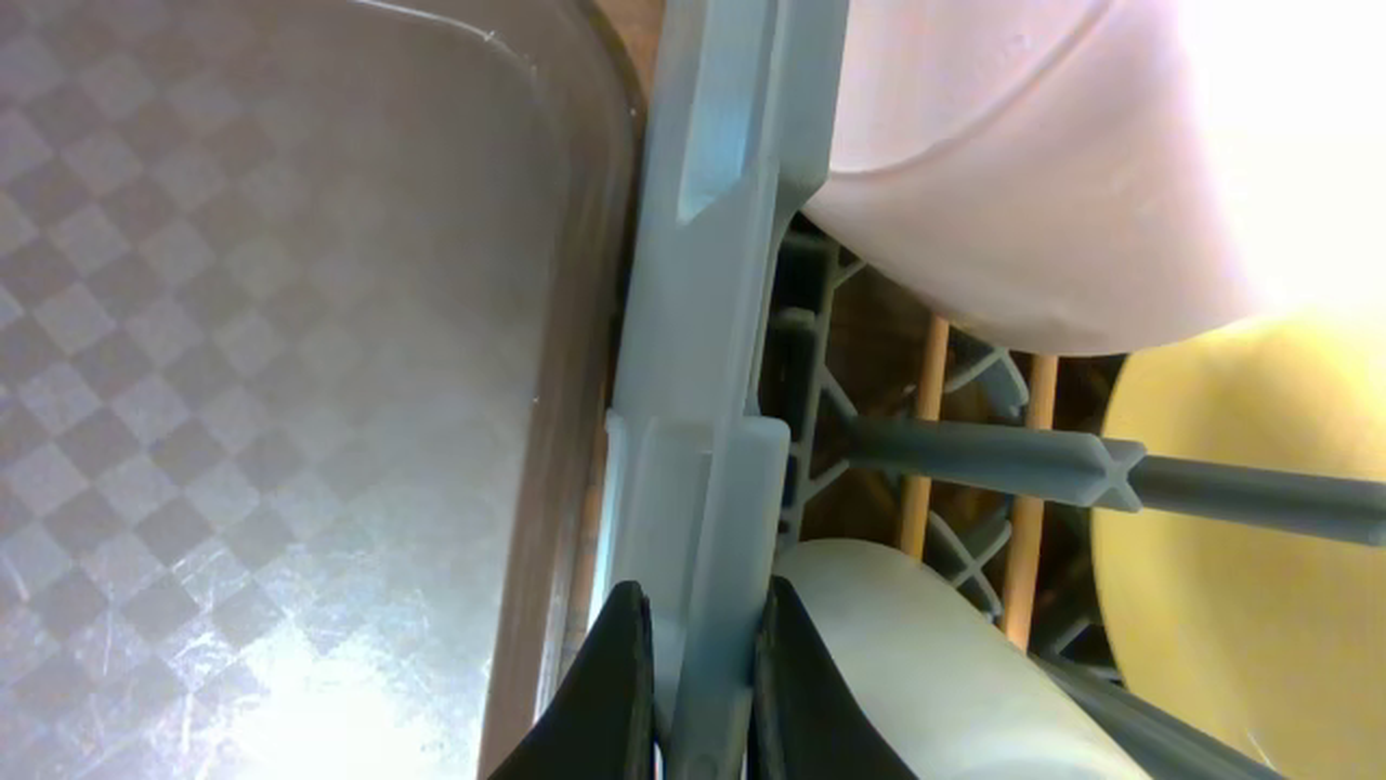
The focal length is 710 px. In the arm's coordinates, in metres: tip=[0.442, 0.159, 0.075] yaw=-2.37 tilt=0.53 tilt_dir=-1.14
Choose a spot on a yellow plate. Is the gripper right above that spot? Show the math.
Yellow plate: at (1244, 607)
Where the gripper would land: (685, 644)
Error right in the image ≈ 0.138 m
Error up in the image ≈ -0.010 m (as if seen from straight overhead; perspective puts the point's pixel above the landing spot)
Image right, in the arm's axes = (cos(yaw), sin(yaw)) = (cos(-2.37), sin(-2.37)) = (-0.717, -0.697)
Image up, in the arm's axes = (-sin(yaw), cos(yaw)) = (0.697, -0.717)
Move = error right × image right + error up × image up = 0.138 × (-0.717, -0.697) + (-0.010) × (0.697, -0.717) = (-0.106, -0.089) m
Goal = tip + move = (0.442, 0.159) + (-0.106, -0.089) = (0.336, 0.070) m
Distance to move = √((-0.106)² + (-0.089)²) = 0.138 m
Lined up (within 0.02 m)? 0.138 ≥ 0.02, so no
